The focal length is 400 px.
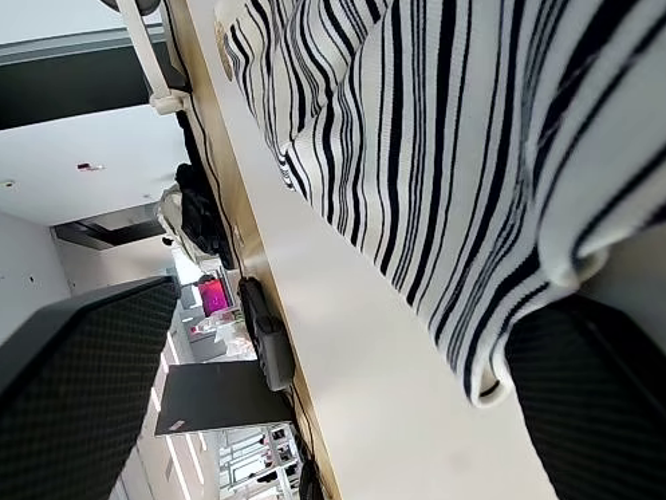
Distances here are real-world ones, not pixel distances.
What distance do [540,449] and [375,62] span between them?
10.1 centimetres

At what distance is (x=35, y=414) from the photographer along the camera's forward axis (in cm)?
5.5

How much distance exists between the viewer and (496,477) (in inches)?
4.87

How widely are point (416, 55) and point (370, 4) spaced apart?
32 millimetres

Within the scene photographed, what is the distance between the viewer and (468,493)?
0.145 m

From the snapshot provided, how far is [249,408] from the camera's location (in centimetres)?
79.8

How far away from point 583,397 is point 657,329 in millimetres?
16

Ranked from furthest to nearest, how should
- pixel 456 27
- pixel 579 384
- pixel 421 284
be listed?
pixel 421 284 → pixel 456 27 → pixel 579 384

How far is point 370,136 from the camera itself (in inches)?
4.99

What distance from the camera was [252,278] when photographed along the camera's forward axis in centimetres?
59.5

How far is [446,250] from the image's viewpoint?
106mm

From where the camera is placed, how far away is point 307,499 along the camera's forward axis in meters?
0.654

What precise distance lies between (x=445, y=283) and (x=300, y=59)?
11.4 cm

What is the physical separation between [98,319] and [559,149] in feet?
0.259

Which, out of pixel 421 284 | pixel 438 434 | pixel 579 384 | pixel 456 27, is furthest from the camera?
pixel 438 434

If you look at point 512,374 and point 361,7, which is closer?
point 512,374

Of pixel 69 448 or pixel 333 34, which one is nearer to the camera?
pixel 69 448

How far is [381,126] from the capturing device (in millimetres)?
120

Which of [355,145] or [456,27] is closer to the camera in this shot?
[456,27]

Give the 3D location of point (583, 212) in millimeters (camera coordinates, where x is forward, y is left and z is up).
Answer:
(61, -38, 6)

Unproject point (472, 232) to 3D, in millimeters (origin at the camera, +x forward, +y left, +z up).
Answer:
(95, -33, 4)

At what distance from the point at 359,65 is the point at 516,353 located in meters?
0.091

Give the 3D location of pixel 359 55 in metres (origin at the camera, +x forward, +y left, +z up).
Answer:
(0.121, -0.008, 0.057)
